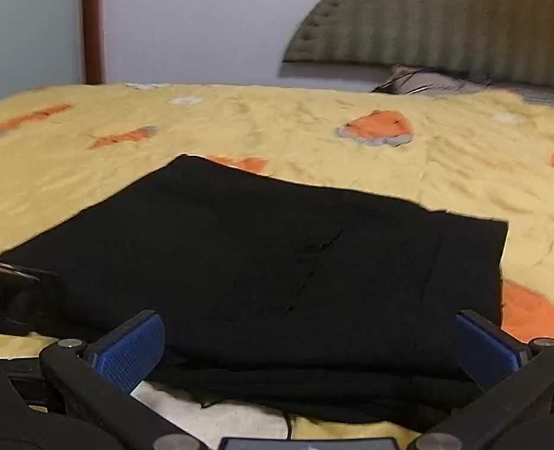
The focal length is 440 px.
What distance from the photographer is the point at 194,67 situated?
157.8cm

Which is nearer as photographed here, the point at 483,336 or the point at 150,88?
the point at 483,336

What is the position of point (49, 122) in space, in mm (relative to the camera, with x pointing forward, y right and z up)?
(639, -367, 160)

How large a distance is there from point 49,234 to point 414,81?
1.16m

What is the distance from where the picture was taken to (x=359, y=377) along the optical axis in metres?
0.18

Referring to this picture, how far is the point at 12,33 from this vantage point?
115.0 cm

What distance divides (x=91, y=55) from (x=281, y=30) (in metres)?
0.76

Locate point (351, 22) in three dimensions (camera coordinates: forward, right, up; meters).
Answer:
(1.372, 0.243, 0.677)

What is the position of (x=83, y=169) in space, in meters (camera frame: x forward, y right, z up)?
(0.447, -0.209, 0.058)

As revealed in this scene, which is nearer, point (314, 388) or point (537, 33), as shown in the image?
point (314, 388)

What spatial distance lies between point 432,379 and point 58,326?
187mm

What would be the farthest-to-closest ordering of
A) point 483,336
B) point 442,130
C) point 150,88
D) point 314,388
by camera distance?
point 150,88 > point 442,130 > point 314,388 > point 483,336

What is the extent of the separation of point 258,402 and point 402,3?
1448 millimetres

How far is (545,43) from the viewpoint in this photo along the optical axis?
1.26 m

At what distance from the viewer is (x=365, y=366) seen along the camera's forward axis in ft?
0.59

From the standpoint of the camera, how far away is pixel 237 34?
1.50 metres

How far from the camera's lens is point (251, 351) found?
189 millimetres

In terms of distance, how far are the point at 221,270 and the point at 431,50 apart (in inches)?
54.45

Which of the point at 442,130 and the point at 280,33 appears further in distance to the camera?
the point at 280,33

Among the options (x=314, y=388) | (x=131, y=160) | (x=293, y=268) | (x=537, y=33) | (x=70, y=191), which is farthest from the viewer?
(x=537, y=33)

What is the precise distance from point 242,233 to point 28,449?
0.765 ft

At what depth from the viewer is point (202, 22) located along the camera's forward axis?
1.50m

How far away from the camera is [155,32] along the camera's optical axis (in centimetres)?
154.2
